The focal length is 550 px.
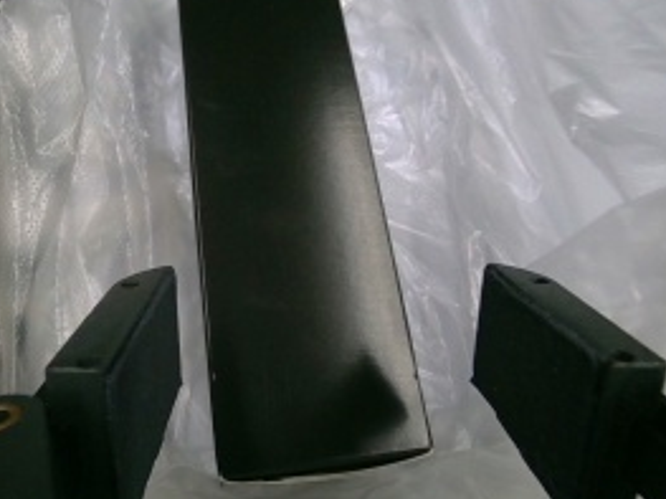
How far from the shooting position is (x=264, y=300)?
126mm

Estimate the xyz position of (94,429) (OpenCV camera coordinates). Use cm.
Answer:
(-3.0, 2.2, 6.5)

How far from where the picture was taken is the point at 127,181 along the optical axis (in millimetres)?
178

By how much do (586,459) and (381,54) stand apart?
188 millimetres

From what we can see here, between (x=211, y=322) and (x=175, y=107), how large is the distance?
0.104 metres

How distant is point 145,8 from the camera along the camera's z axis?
20.4 cm

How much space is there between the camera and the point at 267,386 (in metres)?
0.120

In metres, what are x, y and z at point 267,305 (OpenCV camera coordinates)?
(-0.015, 0.013, 0.126)

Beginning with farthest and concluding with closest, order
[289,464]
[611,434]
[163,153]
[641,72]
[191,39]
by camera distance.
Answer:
[641,72], [163,153], [191,39], [289,464], [611,434]

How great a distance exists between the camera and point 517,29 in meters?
0.220

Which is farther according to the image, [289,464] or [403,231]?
[403,231]

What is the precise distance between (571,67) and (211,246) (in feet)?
0.518

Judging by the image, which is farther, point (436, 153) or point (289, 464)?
point (436, 153)

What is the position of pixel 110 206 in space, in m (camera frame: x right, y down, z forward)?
(-0.072, -0.014, 0.172)

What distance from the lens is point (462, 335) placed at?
197mm

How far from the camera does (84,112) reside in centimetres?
16.4

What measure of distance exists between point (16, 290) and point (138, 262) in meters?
0.036

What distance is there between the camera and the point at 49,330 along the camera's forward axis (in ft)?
0.499

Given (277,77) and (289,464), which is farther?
(277,77)

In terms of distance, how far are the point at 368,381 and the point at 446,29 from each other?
0.525 ft

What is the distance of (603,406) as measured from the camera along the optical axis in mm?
73

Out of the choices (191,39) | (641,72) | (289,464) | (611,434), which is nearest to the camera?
(611,434)

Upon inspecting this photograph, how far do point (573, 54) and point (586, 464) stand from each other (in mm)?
178
